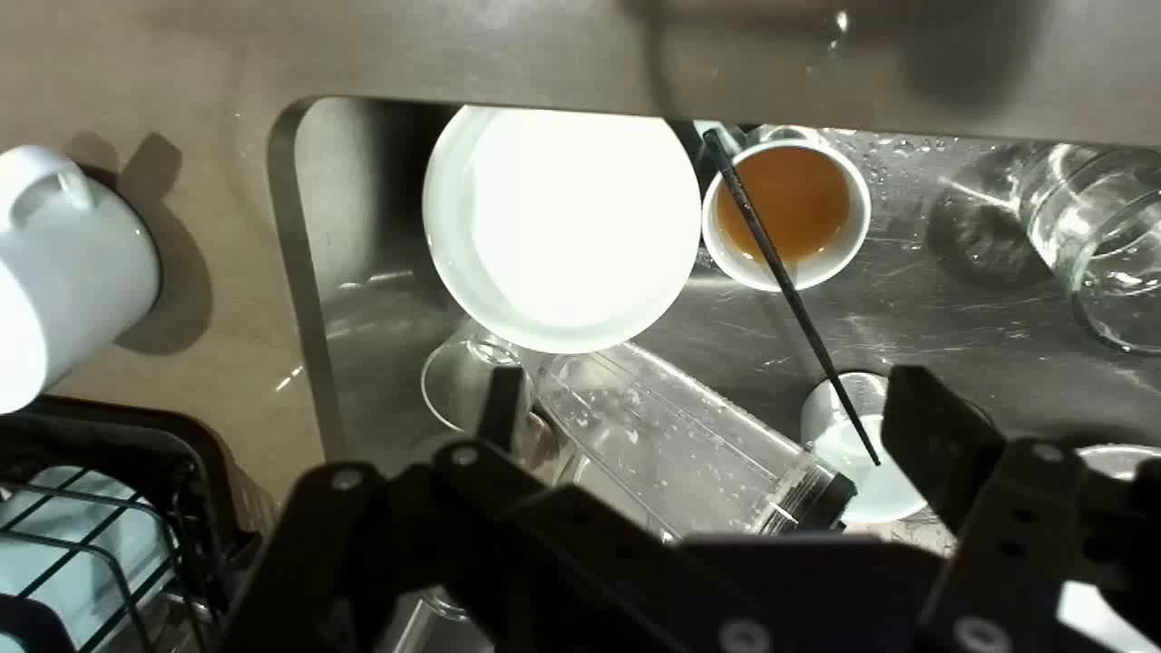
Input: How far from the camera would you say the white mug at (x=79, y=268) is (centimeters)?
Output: 25.8
